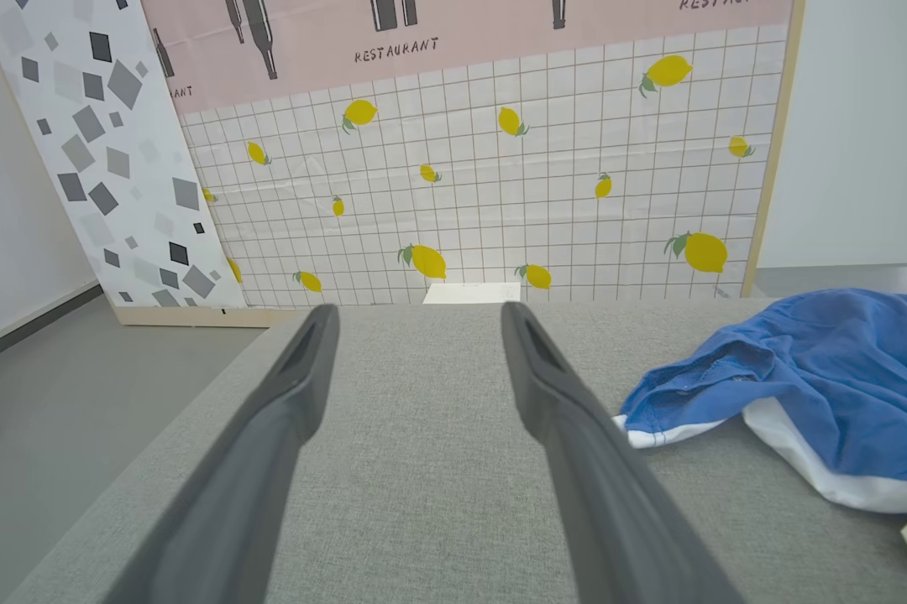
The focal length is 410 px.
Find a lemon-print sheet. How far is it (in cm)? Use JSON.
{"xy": [552, 170], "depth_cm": 84.1}
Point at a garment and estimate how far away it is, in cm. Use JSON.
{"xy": [825, 366], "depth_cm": 25.1}
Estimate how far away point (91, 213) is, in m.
1.202
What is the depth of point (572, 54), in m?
0.741
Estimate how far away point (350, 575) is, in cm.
22.6
